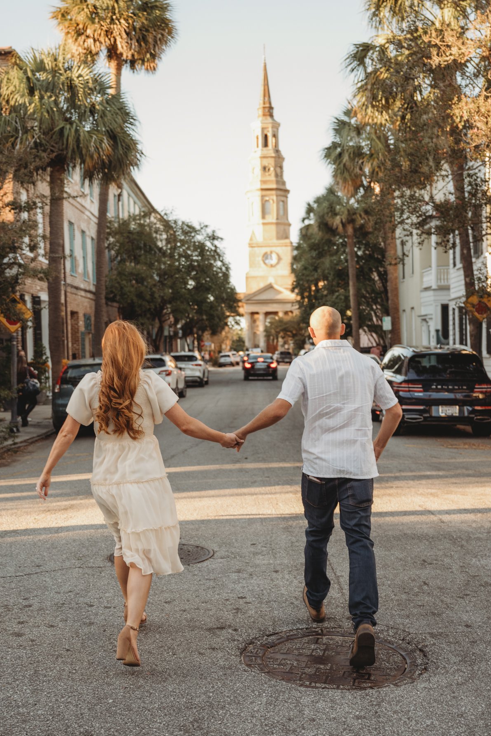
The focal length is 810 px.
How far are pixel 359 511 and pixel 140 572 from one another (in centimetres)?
118

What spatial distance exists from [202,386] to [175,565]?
3255 centimetres

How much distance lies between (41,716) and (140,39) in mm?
23916

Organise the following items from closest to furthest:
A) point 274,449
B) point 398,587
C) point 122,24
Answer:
point 398,587 → point 274,449 → point 122,24

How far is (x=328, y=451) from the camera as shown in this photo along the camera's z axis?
436 cm

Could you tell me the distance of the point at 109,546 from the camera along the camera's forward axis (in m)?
6.69

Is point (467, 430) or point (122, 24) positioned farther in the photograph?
point (122, 24)

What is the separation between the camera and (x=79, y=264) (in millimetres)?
35441

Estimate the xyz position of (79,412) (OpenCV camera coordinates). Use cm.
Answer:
(-87, 23, 423)

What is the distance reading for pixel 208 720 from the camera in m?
3.49

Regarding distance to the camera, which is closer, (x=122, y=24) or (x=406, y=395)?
(x=406, y=395)

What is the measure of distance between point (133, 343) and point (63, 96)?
694 inches

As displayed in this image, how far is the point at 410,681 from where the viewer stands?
12.8ft

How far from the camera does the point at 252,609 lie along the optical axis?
16.4 ft

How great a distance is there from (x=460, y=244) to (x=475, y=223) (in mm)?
3264

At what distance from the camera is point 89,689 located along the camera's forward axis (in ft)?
12.5

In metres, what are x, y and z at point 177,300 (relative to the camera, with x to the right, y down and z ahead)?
(-3.28, -3.24, 39.25)

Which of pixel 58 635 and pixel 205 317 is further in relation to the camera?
pixel 205 317

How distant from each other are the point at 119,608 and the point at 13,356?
1240 centimetres

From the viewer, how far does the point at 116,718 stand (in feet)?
11.5

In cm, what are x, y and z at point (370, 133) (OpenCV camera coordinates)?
(348, -655, 2265)

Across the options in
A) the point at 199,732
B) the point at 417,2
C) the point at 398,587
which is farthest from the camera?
the point at 417,2

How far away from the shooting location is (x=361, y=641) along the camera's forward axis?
395 centimetres
